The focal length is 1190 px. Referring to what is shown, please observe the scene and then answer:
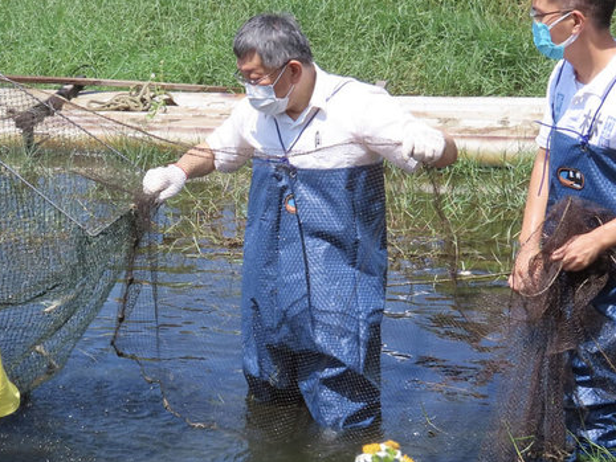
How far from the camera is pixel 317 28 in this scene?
369 inches

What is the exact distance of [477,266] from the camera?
6.63 metres

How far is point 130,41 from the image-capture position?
9466mm

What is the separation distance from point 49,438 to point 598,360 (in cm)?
217

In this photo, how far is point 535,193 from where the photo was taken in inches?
163

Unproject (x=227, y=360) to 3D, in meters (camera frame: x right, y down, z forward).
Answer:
(-0.37, 0.60, 5.52)

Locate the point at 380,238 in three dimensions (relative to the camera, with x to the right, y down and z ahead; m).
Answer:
(0.26, 0.03, 4.30)

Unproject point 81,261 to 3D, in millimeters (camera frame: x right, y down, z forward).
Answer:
(-829, 112, 4346)

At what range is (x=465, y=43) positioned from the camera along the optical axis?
9.07 metres

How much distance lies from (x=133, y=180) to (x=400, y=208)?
275cm

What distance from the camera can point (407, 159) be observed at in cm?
399

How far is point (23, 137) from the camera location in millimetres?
5525

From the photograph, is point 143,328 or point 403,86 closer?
point 143,328

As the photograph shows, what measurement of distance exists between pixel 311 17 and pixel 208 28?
0.83 metres

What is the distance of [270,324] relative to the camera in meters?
4.34

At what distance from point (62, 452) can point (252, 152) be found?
139cm

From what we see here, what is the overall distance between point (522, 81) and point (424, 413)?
4381 mm

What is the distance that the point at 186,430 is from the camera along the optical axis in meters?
4.87

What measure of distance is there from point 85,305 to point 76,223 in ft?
1.07

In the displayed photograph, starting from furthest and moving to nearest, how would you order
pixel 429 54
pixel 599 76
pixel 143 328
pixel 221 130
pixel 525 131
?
pixel 429 54 > pixel 525 131 > pixel 143 328 > pixel 221 130 > pixel 599 76

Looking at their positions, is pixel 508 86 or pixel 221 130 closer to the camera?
pixel 221 130

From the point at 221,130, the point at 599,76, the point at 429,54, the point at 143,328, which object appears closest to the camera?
the point at 599,76

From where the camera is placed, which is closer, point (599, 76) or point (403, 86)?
point (599, 76)
